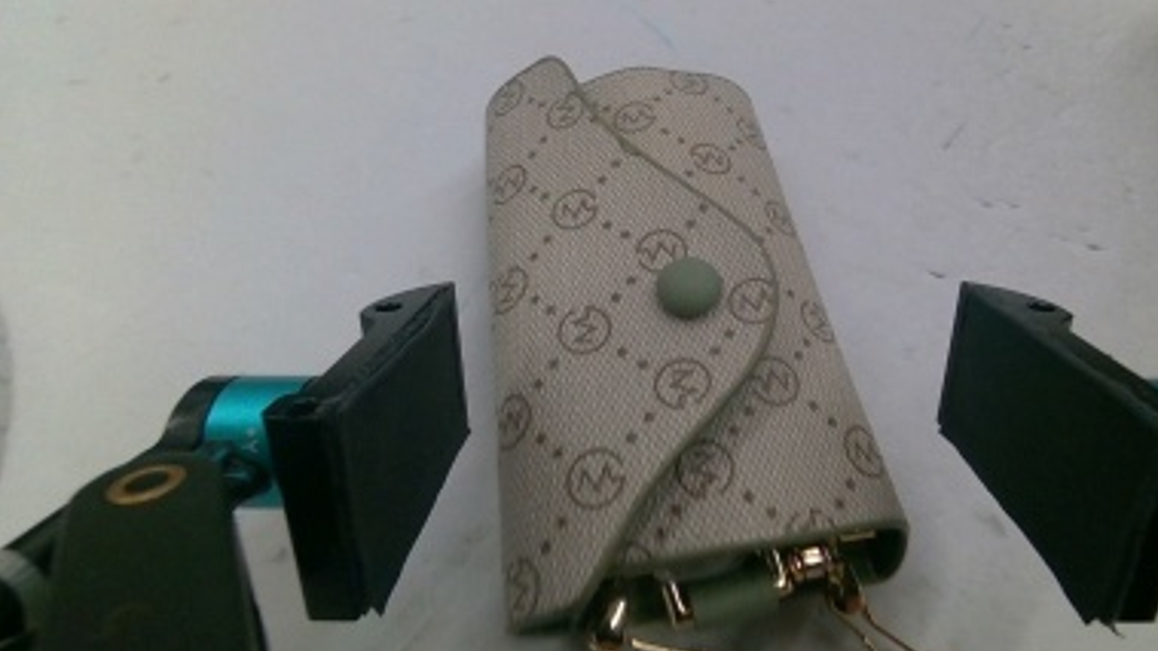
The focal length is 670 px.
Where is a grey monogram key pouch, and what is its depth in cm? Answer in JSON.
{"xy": [695, 487], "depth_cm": 9.3}
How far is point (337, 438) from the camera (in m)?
0.065
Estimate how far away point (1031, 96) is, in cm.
18.4
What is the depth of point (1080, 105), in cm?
18.3
